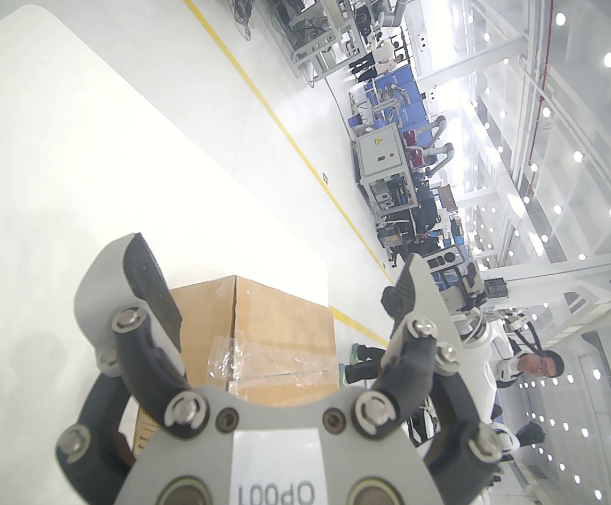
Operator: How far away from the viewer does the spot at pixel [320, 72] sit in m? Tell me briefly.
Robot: 3.64 metres or so.
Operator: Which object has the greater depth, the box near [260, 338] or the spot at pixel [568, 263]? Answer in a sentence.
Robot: The spot at pixel [568, 263] is farther.
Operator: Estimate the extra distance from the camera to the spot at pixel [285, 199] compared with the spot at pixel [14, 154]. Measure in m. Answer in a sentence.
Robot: The spot at pixel [285, 199] sits 1.98 metres further back.
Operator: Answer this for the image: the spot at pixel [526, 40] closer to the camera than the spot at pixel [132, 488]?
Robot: no
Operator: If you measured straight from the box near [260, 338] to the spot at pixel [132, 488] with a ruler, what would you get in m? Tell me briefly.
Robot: Around 0.30 metres, point to point.
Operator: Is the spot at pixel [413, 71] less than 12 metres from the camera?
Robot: yes
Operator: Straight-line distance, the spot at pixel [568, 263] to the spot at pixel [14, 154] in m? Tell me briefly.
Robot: Just about 7.99 metres.
